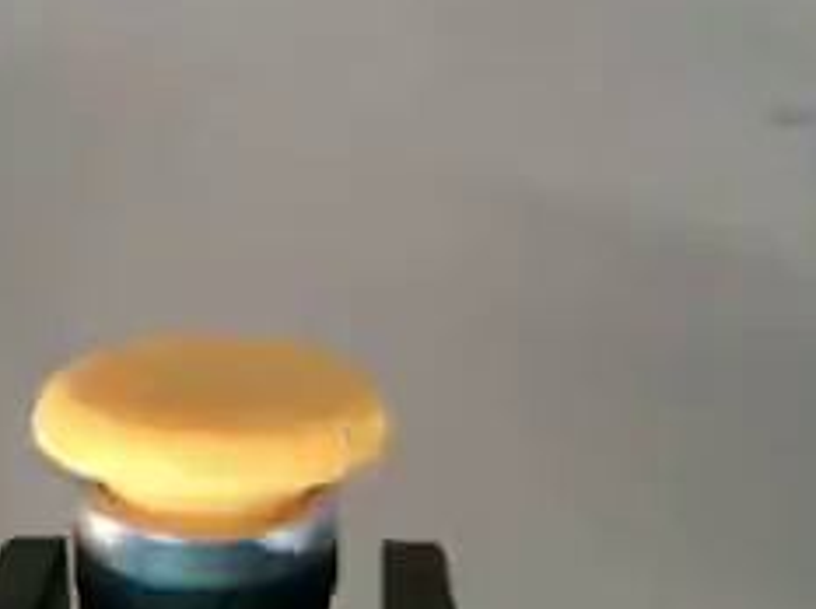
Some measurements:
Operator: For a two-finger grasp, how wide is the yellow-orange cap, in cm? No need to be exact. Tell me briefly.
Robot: To fit around the yellow-orange cap, the fingers should spread 4 cm.
